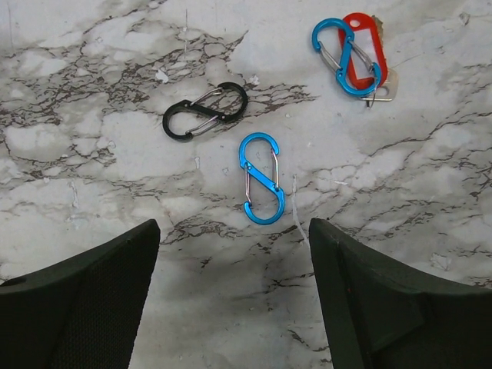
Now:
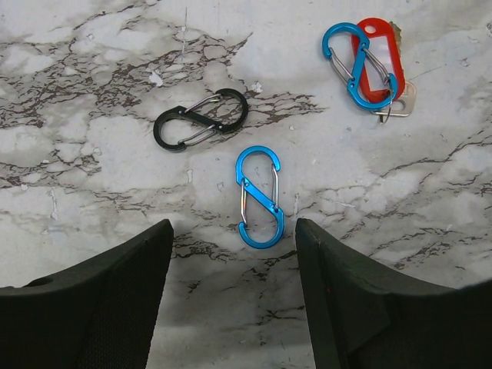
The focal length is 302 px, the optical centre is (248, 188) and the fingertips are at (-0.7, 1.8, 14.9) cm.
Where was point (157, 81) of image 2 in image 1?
[163, 78]
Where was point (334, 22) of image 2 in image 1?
[322, 18]
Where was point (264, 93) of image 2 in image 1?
[261, 85]
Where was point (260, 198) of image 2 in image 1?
[262, 179]
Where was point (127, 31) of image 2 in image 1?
[133, 33]
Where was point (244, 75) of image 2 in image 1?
[242, 69]
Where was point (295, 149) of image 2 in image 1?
[291, 134]
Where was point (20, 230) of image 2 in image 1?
[45, 218]
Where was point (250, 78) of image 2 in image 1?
[248, 72]
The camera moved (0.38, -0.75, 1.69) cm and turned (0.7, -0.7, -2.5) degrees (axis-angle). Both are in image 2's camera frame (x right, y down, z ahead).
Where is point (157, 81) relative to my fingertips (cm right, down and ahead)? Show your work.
In image 1: (163, 78)
Lens distortion: small
Without the rotation = (163, 78) rotated by (-0.7, 0.7, 2.5) degrees = (172, 79)
Disparity in x = 172 - 157 = 15 px
Pixels from centre = 172 - 248 = -76 px
Depth = (focal length * move right - pixels from centre * move ahead) / disparity = (302 * 0.38 - (-76) * 1.69) / 15 = (114.76 - (-128.44)) / 15 = 243.2 / 15 = 16.2 cm
Right of the camera = (x - centre x) * depth / focal length = (157 - 248) * 16.2 / 302 = -4.9 cm
Down from the camera = (y - centre y) * depth / focal length = (81 - 188) * 16.2 / 302 = -5.7 cm
From the fingertips = (right, down, depth) - fingertips = (-4.9, -5.7, 16.2) - (-0.7, 1.8, 14.9) = (-4.2, -7.5, 1.3) cm
Between the fingers? no
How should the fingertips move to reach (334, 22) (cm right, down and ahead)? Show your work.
In image 1: (322, 18)
Lens distortion: small
Without the rotation = (322, 18) rotated by (-0.7, 0.7, 2.5) degrees = (333, 26)
Disparity in y = 26 - 22 = 4 px, too small to triangulate
Estimated depth ~ 16.5 cm
Right of the camera = (x - centre x) * depth / focal length = (334 - 248) * 16.5 / 302 = 4.7 cm
Down from the camera = (y - centre y) * depth / focal length = (22 - 188) * 16.5 / 302 = -9.1 cm
From the fingertips = (right, down, depth) - fingertips = (4.7, -9.1, 16.5) - (-0.7, 1.8, 14.9) = (5.4, -10.9, 1.6) cm
Between the fingers? no
